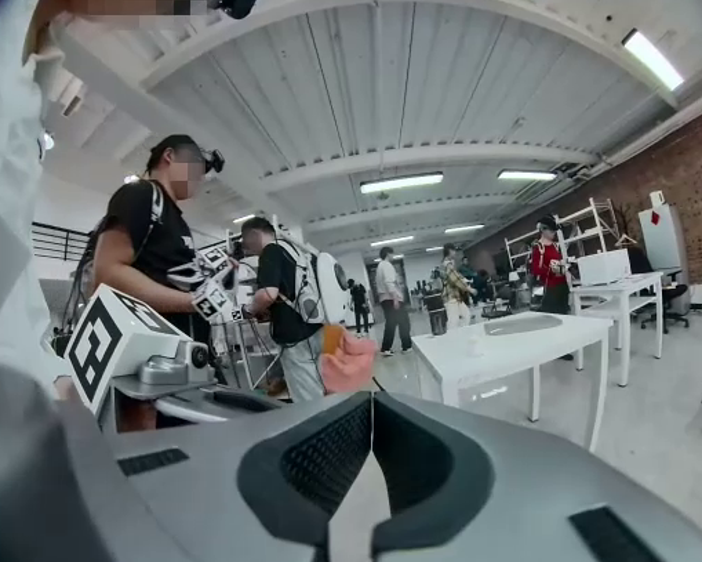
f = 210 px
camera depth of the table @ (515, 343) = 64.9 cm.
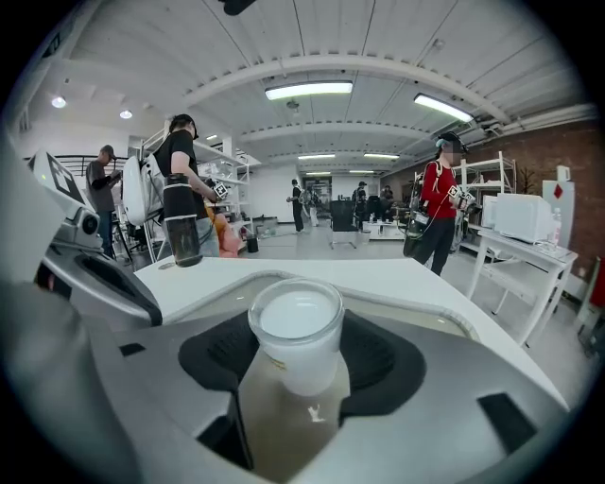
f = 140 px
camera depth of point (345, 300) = 21.0 cm.
